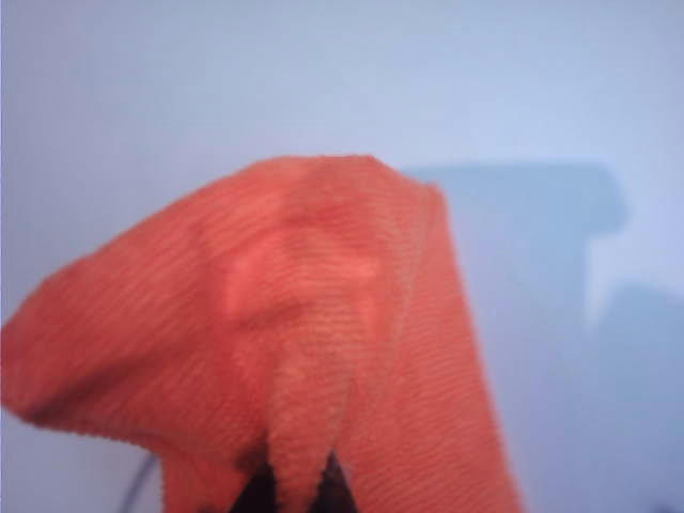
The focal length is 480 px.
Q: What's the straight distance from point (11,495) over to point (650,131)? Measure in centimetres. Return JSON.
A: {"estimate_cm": 28.9}
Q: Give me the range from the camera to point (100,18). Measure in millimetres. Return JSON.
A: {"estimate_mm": 232}
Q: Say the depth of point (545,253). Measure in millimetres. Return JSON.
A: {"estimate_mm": 171}
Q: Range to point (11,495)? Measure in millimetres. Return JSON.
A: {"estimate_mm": 203}
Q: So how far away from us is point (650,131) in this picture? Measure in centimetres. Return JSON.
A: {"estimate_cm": 17.1}
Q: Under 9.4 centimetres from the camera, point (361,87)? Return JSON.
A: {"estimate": false}
